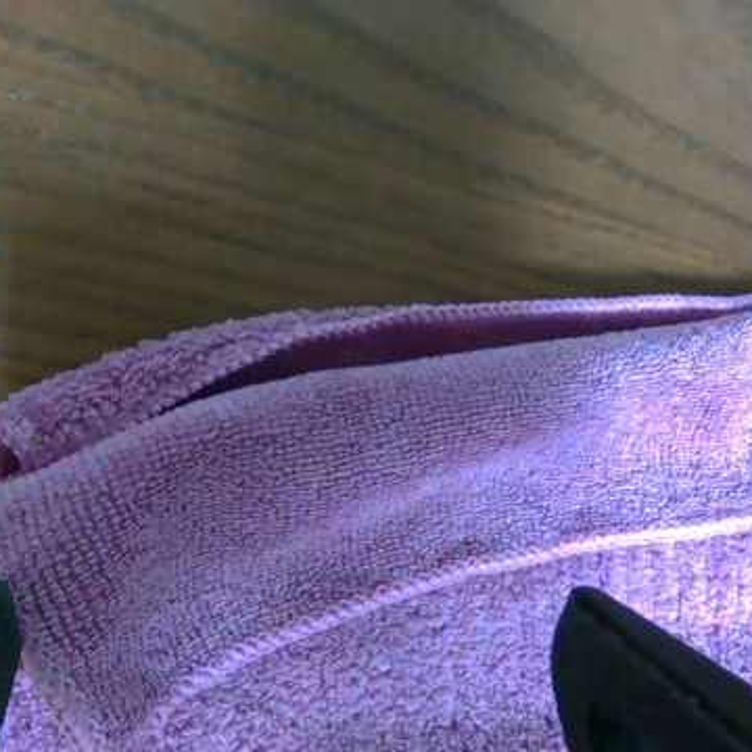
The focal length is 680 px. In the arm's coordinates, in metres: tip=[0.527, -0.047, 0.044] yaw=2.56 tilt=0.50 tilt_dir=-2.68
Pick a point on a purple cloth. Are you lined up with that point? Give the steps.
Purple cloth: pixel (297, 508)
Where the gripper would land: (235, 561)
Offset right in the image ~ 0.012 m
Offset up in the image ~ 0.009 m
Image right, in the arm's axes = (cos(yaw), sin(yaw)) = (cos(2.56), sin(2.56)) = (-0.836, 0.549)
Image up, in the arm's axes = (-sin(yaw), cos(yaw)) = (-0.549, -0.836)
Move = offset right * image right + offset up * image up = 0.012 * (-0.836, 0.549) + 0.009 * (-0.549, -0.836) = (-0.015, -0.001) m
Target = tip + move = (0.527, -0.047) + (-0.015, -0.001) = (0.512, -0.048) m
Length of the move = sqrt((-0.015)**2 + (-0.001)**2) = 0.015 m
Lined up (within 0.02 m)? 0.015 < 0.02, so yes
